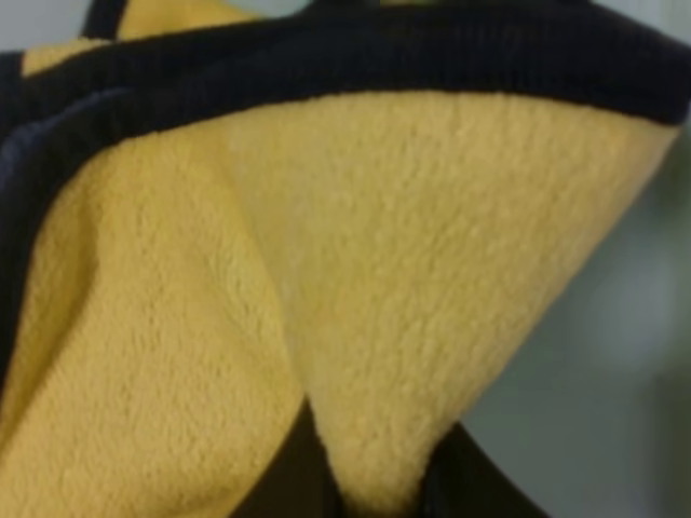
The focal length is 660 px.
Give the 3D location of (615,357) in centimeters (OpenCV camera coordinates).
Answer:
(7.6, 2.8, 18.9)

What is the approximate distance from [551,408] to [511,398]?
0.01 metres

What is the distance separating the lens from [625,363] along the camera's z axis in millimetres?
189

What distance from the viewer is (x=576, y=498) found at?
0.19 metres

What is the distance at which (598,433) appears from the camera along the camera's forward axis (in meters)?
0.19

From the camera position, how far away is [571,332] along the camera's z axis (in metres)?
0.19

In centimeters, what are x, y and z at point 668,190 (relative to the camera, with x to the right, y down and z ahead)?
(8.9, -1.9, 18.5)

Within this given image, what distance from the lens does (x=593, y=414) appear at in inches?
7.46

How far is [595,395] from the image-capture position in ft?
0.62

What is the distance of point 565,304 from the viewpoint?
18.6 centimetres

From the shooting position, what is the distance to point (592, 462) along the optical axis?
191 millimetres

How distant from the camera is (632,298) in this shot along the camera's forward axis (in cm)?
18.7

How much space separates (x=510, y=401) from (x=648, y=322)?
0.04m

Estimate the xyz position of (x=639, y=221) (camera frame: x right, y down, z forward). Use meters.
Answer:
(0.082, -0.011, 0.186)

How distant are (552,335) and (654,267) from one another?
3.5cm

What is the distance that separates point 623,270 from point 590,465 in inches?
2.24

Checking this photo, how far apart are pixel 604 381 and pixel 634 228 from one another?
0.04 metres
